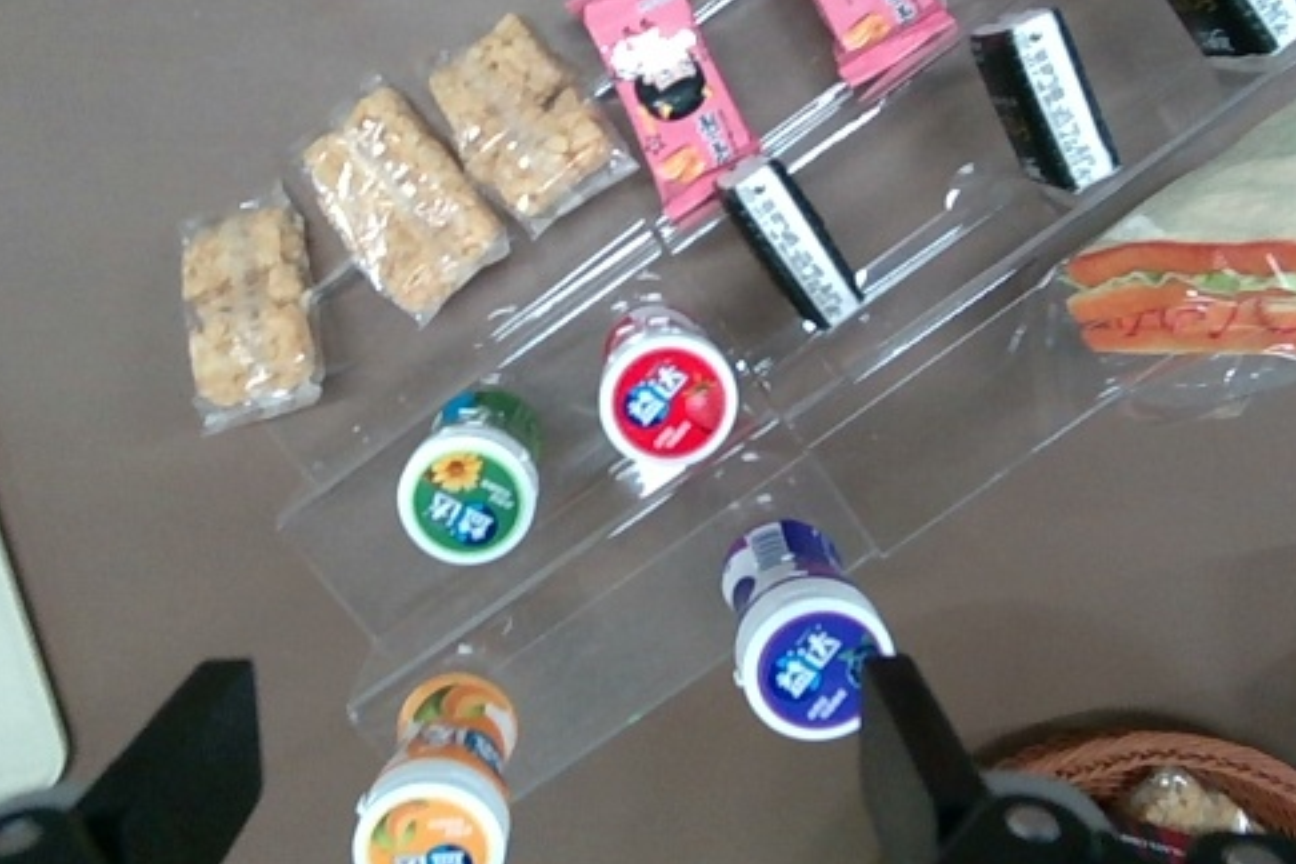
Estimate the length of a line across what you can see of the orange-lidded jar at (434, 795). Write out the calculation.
True size ≈ 5.0 cm
Endpoints: (369, 791), (507, 800)
Size in the image = sqrt((507 - 369)^2 + (800 - 791)^2) = 138 px
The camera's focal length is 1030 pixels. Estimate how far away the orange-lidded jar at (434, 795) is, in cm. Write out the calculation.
Depth = focal length * true size / size in the image = 1030 * 5.0 / 138 = 37.3 cm
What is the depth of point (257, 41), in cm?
54.5
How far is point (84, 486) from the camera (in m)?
0.582
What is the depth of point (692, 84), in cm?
48.7
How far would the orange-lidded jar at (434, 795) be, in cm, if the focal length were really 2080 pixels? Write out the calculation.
Depth = focal length * true size / size in the image = 2080 * 5.0 / 138 = 75.4 cm
